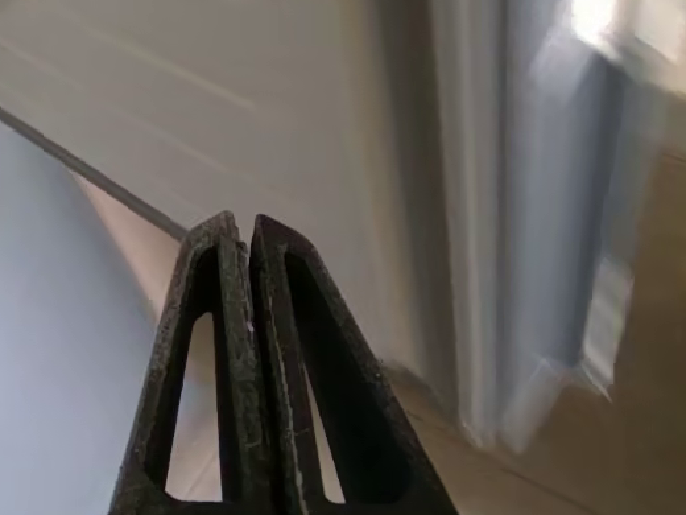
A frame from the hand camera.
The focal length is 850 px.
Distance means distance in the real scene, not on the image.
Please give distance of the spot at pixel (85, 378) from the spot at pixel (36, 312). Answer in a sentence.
Going straight from the spot at pixel (85, 378) to the spot at pixel (36, 312) covers 15.0 cm.

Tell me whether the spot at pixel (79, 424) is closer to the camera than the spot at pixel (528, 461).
Yes

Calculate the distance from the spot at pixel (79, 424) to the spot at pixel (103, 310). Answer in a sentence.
The segment joining the spot at pixel (79, 424) and the spot at pixel (103, 310) has a length of 15.8 cm.

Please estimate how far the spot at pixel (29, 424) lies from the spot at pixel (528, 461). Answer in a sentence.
Taking depth into account, the spot at pixel (29, 424) and the spot at pixel (528, 461) are 68.1 cm apart.

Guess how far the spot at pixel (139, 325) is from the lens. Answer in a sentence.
The spot at pixel (139, 325) has a depth from the camera of 106.7 cm.

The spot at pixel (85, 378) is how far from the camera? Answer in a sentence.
The depth of the spot at pixel (85, 378) is 102.2 cm.

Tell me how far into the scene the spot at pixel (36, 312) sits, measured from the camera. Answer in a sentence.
Relative to the camera, the spot at pixel (36, 312) sits at a depth of 90.3 cm.

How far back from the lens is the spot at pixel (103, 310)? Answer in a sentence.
The distance between the lens and the spot at pixel (103, 310) is 100.9 cm.

